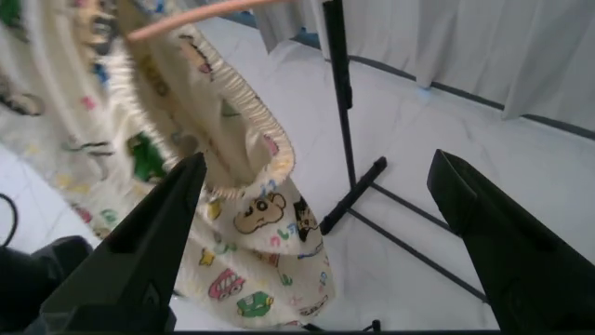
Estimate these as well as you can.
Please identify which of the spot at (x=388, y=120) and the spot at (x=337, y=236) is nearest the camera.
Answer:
The spot at (x=337, y=236) sits closer.
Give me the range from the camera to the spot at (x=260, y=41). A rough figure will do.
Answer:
It's 2.05 m away.
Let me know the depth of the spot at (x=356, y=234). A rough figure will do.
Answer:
The spot at (x=356, y=234) sits about 1.10 m away.
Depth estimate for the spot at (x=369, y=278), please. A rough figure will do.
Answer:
It's about 0.99 m away.
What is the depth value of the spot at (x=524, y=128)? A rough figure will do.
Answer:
It's 1.19 m away.
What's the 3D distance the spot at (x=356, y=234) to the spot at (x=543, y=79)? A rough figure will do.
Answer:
Around 0.89 m.
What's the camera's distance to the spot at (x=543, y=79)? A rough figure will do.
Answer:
1.09 m, roughly.
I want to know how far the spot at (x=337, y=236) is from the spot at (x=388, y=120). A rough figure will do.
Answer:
About 0.62 m apart.
